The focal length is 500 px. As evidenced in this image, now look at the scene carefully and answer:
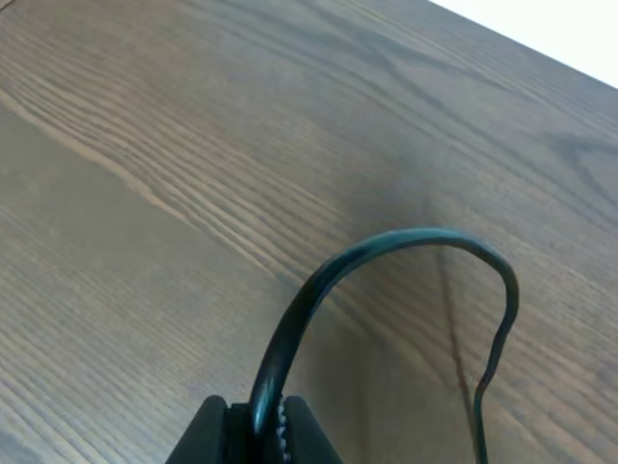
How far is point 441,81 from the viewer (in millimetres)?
496

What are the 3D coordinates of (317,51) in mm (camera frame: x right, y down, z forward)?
(7, -173, 494)

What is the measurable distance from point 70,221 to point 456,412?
317mm

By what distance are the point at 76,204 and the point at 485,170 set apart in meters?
0.345

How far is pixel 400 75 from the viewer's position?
1.617ft

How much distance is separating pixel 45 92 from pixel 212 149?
0.163m

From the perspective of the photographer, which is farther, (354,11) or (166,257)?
(354,11)

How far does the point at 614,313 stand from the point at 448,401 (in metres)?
0.155

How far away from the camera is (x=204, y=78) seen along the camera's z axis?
0.460 meters

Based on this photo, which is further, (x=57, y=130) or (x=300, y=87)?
(x=300, y=87)

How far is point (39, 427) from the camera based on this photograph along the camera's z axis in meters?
0.307

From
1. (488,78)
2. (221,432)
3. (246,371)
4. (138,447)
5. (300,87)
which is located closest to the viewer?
(221,432)

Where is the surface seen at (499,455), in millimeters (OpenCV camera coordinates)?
(126, 149, 343)

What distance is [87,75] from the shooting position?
0.445 metres

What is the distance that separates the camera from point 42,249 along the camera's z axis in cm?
36.3

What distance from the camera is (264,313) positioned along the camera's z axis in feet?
1.197

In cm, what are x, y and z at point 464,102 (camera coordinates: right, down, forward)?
(14.2, -11.9, 48.7)

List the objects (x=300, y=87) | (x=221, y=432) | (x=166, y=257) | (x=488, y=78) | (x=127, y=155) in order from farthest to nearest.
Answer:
(x=488, y=78) > (x=300, y=87) > (x=127, y=155) > (x=166, y=257) > (x=221, y=432)

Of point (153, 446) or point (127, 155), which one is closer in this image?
point (153, 446)

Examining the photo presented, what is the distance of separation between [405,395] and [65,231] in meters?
0.280

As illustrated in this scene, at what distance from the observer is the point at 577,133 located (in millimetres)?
486

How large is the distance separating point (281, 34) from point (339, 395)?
1.133 feet

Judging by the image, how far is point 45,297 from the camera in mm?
346
